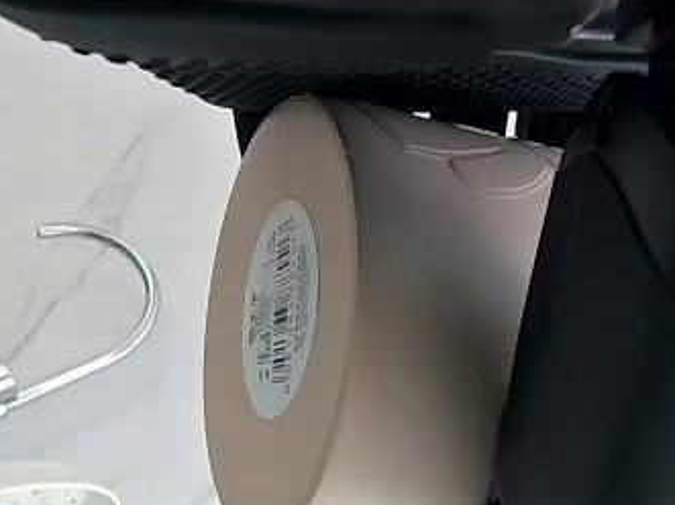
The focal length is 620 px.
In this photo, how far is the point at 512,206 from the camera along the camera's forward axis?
0.085 m

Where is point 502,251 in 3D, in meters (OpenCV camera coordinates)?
(0.023, 0.000, 0.083)

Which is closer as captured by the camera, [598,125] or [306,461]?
[598,125]

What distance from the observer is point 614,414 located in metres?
0.063

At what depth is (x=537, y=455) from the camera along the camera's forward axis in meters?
0.074

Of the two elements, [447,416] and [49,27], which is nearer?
[49,27]

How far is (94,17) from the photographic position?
0.198 feet

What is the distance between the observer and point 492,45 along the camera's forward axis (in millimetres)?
61

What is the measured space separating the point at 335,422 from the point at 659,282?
42mm

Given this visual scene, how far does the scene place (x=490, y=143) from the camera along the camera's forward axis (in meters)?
0.091

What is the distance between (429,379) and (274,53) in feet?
0.151

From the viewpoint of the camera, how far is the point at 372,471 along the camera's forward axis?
0.265 feet

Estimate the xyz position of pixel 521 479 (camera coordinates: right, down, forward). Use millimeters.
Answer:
(23, 29, 76)

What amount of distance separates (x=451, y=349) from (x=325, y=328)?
1.7 centimetres

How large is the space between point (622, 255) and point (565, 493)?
0.093 feet

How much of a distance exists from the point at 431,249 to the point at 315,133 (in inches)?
0.94

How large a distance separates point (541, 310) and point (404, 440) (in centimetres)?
2.5

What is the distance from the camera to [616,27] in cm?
5.9

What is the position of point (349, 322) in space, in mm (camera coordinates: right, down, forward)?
(2, 9, 81)

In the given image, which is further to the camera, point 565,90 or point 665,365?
point 565,90

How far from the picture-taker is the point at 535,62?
79 mm
